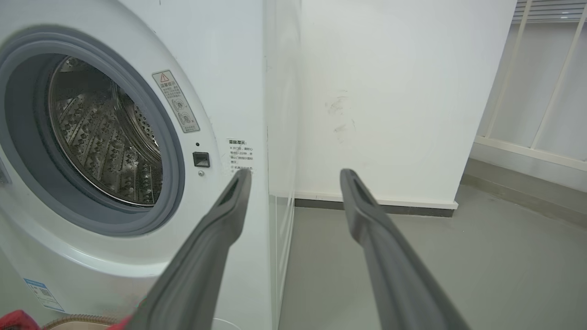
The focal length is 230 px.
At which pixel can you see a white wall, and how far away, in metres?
(390, 92), 0.794 metres

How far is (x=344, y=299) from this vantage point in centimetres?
61.4

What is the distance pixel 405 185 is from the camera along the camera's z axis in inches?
36.31

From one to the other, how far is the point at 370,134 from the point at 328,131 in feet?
0.521

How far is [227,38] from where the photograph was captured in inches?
9.15

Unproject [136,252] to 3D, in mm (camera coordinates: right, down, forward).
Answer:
(-289, 168, 413)

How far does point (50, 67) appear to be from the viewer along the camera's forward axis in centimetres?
35.5

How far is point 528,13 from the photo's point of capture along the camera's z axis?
3.173ft

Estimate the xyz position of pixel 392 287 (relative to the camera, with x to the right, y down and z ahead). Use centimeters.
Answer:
(2.8, 3.5, 6.3)

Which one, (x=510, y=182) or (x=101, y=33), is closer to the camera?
(x=101, y=33)

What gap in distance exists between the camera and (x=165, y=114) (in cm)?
29.6

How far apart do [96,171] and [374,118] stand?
883mm

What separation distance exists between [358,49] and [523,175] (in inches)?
47.48

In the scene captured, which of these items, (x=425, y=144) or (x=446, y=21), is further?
(x=425, y=144)

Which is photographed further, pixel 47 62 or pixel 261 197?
pixel 47 62

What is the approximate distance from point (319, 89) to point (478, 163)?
3.773 feet

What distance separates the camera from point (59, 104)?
442 millimetres

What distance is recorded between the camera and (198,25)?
0.757 ft
